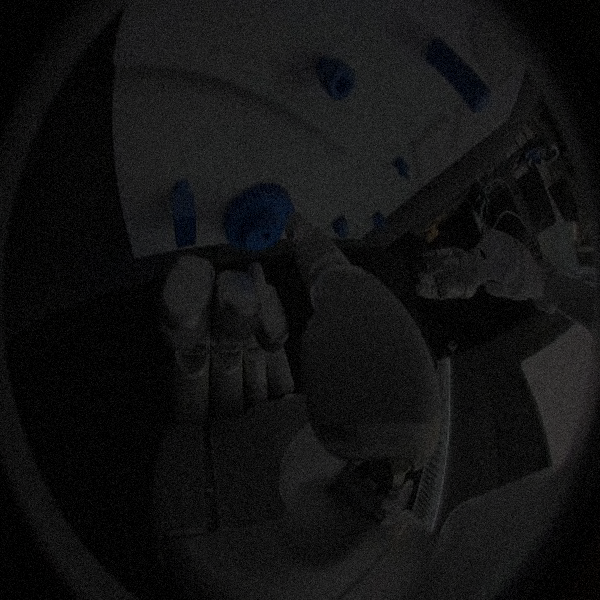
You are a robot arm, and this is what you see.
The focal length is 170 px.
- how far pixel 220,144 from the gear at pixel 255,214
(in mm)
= 49
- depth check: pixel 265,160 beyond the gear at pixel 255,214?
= no
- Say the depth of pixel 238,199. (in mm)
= 108
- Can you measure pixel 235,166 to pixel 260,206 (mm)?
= 31
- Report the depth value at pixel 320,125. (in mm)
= 78
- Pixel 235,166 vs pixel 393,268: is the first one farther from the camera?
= no
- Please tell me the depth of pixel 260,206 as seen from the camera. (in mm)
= 114
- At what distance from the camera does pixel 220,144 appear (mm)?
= 71
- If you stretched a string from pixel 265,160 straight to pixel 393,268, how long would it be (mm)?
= 2065
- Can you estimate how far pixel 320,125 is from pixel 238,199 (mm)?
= 68
